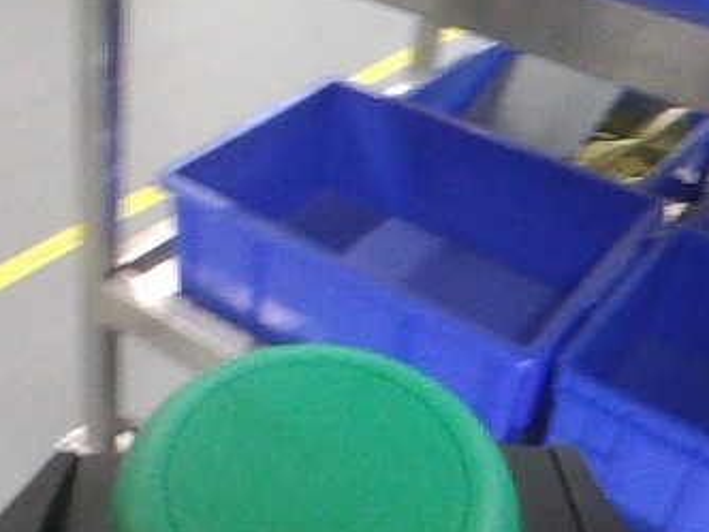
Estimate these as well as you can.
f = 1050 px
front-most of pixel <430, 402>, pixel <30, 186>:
Pixel <430, 402>
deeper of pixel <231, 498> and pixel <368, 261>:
Pixel <368, 261>
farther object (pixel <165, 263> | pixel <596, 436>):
Pixel <165, 263>
